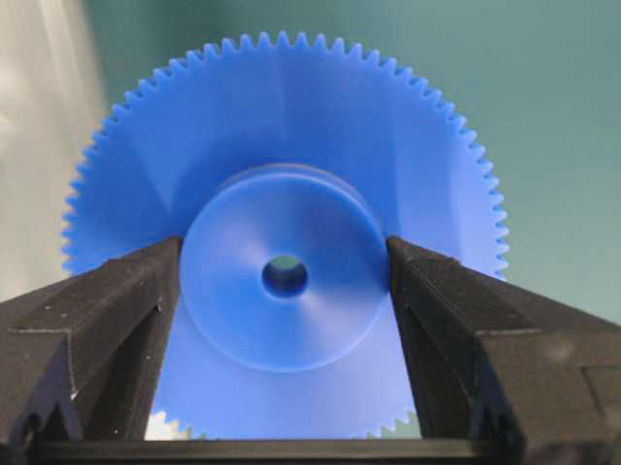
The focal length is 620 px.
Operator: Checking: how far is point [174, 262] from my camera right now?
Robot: 16.3 centimeters.
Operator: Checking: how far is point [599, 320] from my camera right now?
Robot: 10.4 centimeters.
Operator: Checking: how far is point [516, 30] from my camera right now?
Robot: 25.7 centimeters.
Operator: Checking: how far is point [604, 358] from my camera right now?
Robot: 9.1 centimeters.
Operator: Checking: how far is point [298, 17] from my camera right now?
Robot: 26.2 centimeters.
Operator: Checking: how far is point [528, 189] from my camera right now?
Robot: 27.2 centimeters.
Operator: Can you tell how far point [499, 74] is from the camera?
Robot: 26.5 centimeters.
